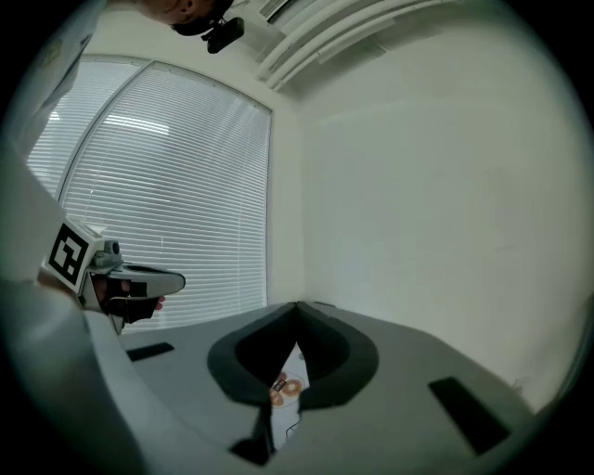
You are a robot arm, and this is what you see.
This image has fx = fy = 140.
pixel (316, 290) observed depth = 0.875 meters.
depth reading for pixel (262, 111) = 0.895 meters.
distance between pixel (316, 290) and pixel (245, 323) = 0.874 meters.
nearer of pixel (194, 160) and pixel (299, 151) = Pixel (194, 160).
pixel (245, 323) camera range = 0.072 meters.
straight-line distance pixel (367, 113) to pixel (262, 111) = 0.793 meters.
pixel (251, 237) distance to camera = 0.757 meters.
depth at pixel (367, 113) = 0.674 meters.
